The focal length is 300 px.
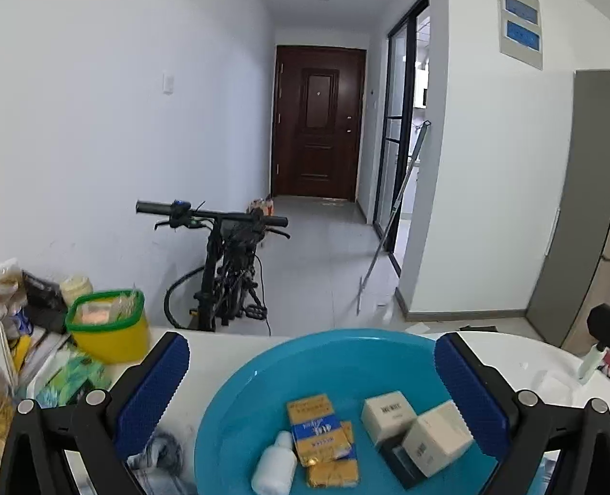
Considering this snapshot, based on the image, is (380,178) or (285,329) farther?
(380,178)

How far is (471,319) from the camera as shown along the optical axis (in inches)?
69.63

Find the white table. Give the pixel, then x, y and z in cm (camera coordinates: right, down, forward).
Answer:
(549, 357), at (49.9, 22.6, 42.0)

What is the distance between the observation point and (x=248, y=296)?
204.1cm

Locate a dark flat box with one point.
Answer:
(397, 460)

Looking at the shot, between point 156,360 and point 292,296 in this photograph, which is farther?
point 292,296

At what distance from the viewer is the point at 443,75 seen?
4.012ft

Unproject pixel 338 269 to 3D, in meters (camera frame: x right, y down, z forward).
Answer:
(0.285, 0.184, 2.474)

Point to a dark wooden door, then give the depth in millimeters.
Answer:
(318, 124), 3816 millimeters

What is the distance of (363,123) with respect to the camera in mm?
3691

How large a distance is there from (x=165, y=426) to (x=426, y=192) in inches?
63.93

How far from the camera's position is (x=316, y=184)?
421.9 centimetres

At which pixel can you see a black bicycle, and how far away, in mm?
(229, 270), 1359 mm

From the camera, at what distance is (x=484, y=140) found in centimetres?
128.5

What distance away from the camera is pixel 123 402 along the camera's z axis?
2.55 inches

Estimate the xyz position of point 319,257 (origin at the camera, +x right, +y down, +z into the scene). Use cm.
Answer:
(12.8, 9.4, 267.4)

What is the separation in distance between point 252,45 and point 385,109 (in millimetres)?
1500

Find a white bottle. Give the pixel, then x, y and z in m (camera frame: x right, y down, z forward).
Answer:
(273, 467), at (-0.034, 0.224, 0.239)

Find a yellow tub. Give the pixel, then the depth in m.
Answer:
(108, 326), 0.358 m

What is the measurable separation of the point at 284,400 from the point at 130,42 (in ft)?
3.682

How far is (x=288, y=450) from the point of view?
0.269 metres

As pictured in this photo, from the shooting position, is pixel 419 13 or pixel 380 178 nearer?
pixel 419 13

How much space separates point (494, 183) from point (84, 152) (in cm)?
183.5
